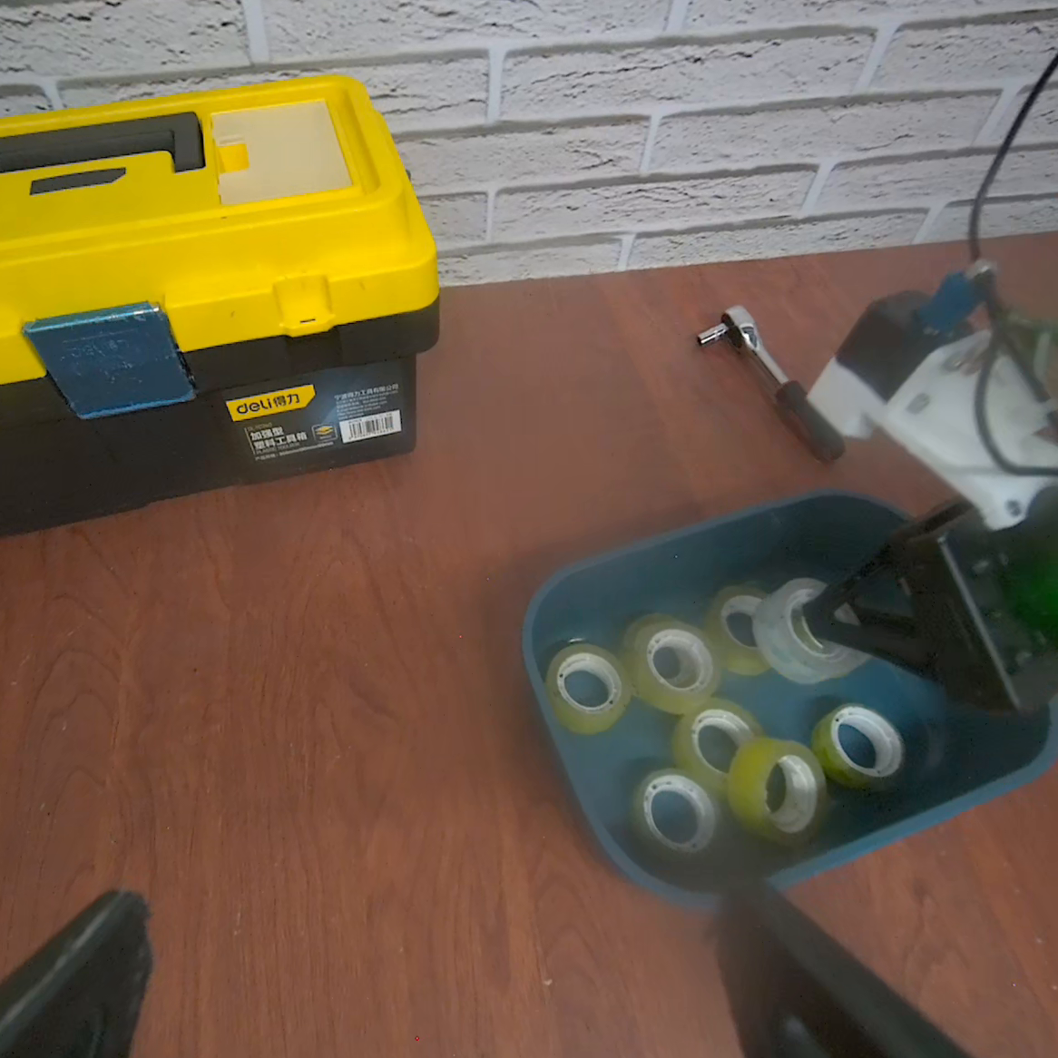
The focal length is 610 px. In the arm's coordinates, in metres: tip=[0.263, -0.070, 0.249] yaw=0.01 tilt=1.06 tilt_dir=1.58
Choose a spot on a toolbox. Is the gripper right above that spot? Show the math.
Toolbox: at (71, 245)
Where the gripper would land: (440, 965)
Offset right in the image: about -0.178 m
Offset up in the image: about 0.270 m
Image right, in the arm's axes = (cos(yaw), sin(yaw)) = (cos(0.01), sin(0.01)) = (1.000, 0.010)
Image up, in the arm's axes = (-sin(yaw), cos(yaw)) = (-0.010, 1.000)
Move = offset right * image right + offset up * image up = -0.178 * (1.000, 0.010) + 0.270 * (-0.010, 1.000) = (-0.181, 0.268) m
Target = tip + move = (0.263, -0.070) + (-0.181, 0.268) = (0.082, 0.198) m
Length of the move = sqrt((-0.181)^2 + 0.268^2) = 0.323 m
Lined up (within 0.02 m)? 0.323 >= 0.02, so no
